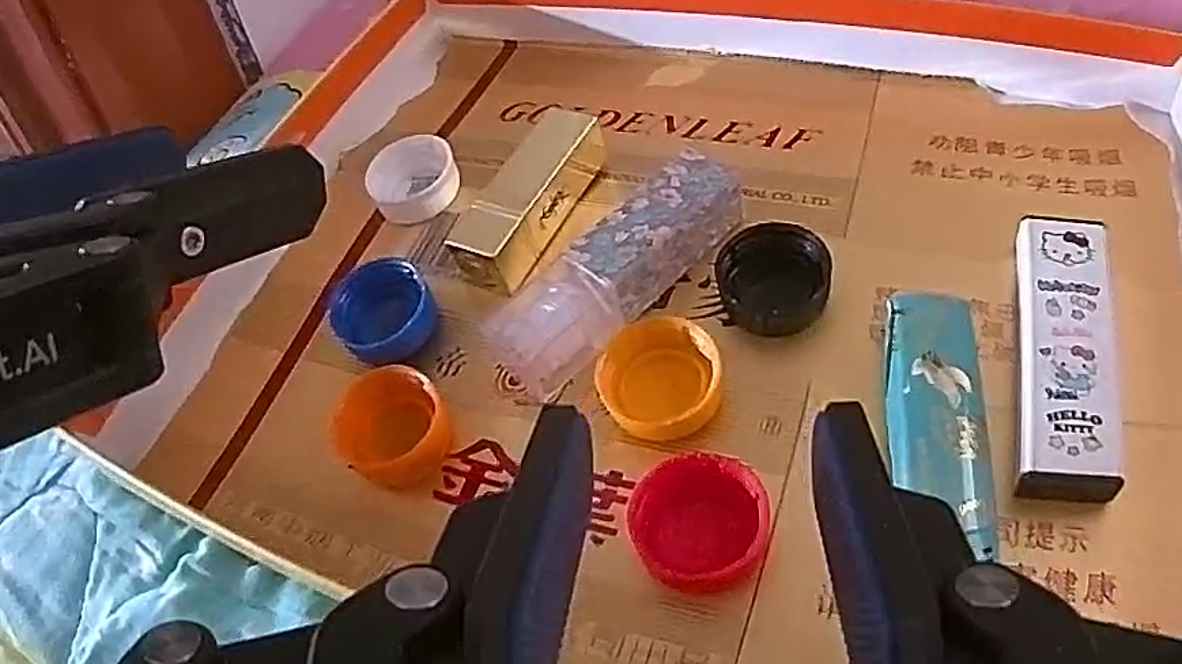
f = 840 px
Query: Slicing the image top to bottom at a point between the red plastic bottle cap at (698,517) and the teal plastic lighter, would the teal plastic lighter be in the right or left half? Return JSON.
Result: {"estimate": "right"}
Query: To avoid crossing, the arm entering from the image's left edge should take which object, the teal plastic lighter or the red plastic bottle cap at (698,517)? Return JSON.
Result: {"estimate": "the red plastic bottle cap"}
